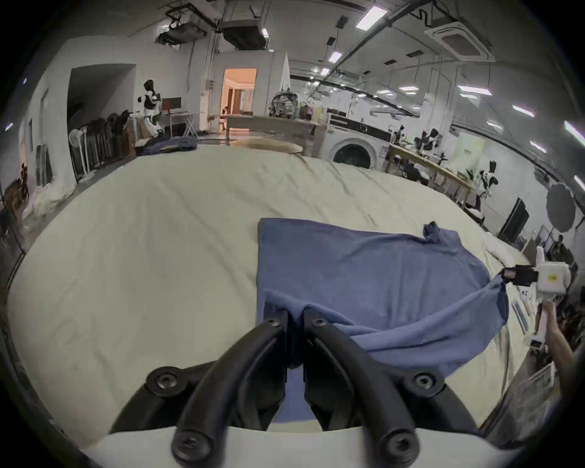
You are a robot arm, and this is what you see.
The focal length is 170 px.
Could you estimate how far pixel (394,363) is from the camera?
A. 0.064 m B. 0.127 m
B. 0.127 m
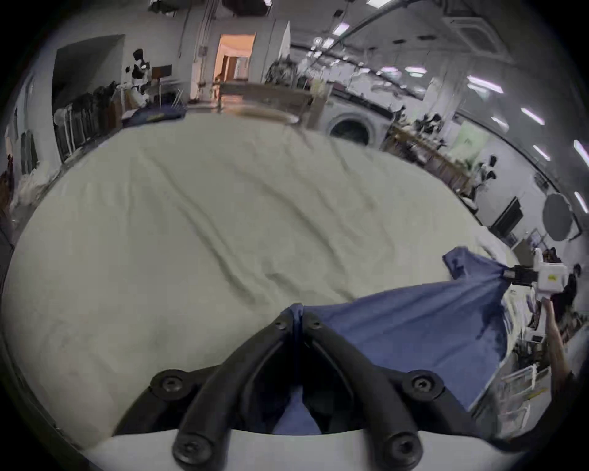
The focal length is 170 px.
Could you estimate how far pixel (198,193) is from the camera?
A. 0.137 m B. 0.276 m C. 0.559 m D. 0.067 m
B. 0.276 m
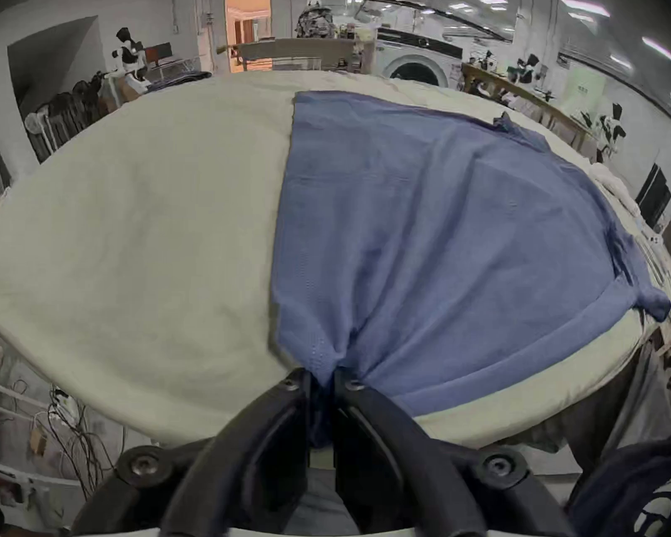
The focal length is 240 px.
Could you estimate how far pixel (463,106) is from the camera?
A. 0.271 m B. 0.541 m
B. 0.541 m
